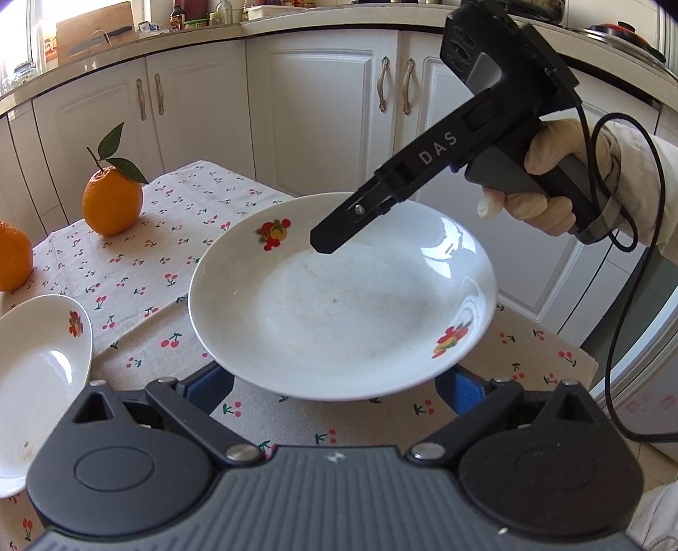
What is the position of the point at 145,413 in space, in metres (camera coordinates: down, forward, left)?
(0.040, 0.079, 0.059)

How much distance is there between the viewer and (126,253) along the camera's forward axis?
0.928ft

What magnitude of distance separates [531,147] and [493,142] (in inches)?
0.95

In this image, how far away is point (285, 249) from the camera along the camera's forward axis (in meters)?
0.221

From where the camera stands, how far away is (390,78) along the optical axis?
62.3 cm

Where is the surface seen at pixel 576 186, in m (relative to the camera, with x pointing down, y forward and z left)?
(-0.063, 0.153, -0.155)

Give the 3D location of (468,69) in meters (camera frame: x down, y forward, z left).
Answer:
(-0.150, 0.169, -0.093)

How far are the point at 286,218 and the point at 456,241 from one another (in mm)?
121

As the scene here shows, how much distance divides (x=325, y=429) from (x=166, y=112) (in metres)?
1.053

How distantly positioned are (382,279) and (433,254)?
0.124 ft

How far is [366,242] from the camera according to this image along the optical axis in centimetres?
22.6

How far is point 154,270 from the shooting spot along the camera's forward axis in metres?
0.263

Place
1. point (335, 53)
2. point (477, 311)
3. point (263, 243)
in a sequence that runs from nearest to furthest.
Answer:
point (477, 311) < point (263, 243) < point (335, 53)

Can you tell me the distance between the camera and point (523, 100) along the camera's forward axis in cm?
12.8

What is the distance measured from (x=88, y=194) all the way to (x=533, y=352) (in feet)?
1.503

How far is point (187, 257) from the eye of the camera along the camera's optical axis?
0.917 ft

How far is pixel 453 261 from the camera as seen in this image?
183mm

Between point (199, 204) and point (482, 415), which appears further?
point (199, 204)

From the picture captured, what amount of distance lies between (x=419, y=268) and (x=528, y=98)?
129 millimetres

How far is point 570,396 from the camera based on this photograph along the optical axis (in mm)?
71

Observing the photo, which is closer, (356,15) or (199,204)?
(199,204)

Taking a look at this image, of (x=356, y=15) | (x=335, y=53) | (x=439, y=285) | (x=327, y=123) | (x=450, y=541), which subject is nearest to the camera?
(x=450, y=541)

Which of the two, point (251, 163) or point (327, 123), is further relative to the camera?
point (251, 163)
